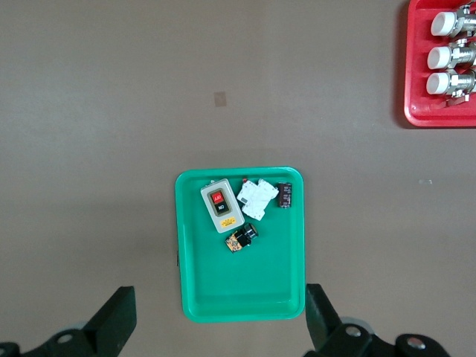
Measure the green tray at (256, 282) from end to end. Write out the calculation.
Actual span: about 33.3 cm
Endpoints: (238, 168), (244, 321)
Span in the image = sqrt((244 - 238)^2 + (321 - 168)^2) = 153 px
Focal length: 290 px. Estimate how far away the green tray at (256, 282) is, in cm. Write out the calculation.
Depth = focal length * actual span / span in the image = 290 * 33.3 / 153 = 63.1 cm
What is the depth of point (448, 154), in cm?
61.3
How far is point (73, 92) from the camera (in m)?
0.59
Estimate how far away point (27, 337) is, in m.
0.66
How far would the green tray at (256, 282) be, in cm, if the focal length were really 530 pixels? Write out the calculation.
Depth = focal length * actual span / span in the image = 530 * 33.3 / 153 = 115.4 cm
